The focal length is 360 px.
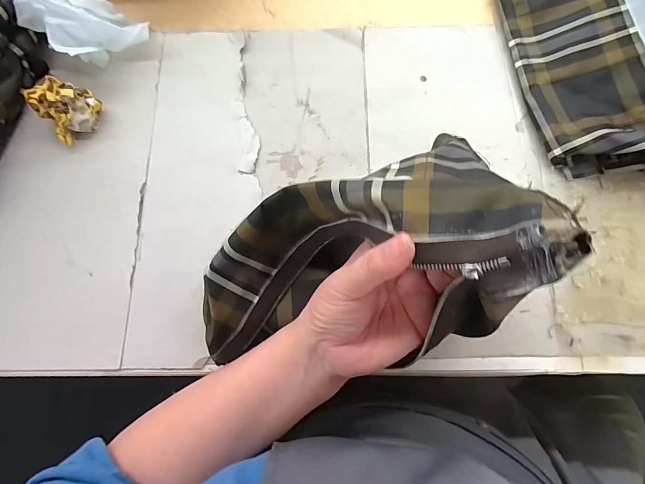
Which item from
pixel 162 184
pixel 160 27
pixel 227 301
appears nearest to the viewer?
pixel 227 301

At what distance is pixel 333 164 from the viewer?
37.2 centimetres

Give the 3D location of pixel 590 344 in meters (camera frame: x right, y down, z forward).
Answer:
(0.244, 0.093, 0.325)

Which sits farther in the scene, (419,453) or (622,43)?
(622,43)

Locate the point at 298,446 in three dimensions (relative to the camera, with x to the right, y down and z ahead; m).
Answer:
(-0.016, 0.138, 0.249)

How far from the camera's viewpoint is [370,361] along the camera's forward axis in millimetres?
238

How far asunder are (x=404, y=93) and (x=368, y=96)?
0.041m

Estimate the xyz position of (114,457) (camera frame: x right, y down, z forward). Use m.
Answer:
(-0.153, 0.158, 0.273)

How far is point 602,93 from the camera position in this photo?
0.362m

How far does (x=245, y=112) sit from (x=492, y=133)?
0.270 meters

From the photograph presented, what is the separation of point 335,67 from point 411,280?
0.278 meters

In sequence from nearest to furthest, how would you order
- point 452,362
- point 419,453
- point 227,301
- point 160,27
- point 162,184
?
1. point 419,453
2. point 227,301
3. point 452,362
4. point 162,184
5. point 160,27

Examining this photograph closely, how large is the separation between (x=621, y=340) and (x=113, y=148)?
21.15 inches

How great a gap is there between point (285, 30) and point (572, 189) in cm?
36.0

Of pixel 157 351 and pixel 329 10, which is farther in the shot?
pixel 329 10

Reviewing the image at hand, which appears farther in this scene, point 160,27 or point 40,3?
point 160,27

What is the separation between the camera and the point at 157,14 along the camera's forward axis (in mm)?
429

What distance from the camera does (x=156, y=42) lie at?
409 mm

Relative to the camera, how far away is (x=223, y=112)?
1.274 feet

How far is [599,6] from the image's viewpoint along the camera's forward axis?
366 mm

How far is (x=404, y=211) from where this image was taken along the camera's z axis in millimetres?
194

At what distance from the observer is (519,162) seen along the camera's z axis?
369mm

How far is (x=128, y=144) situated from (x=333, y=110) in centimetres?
22.4
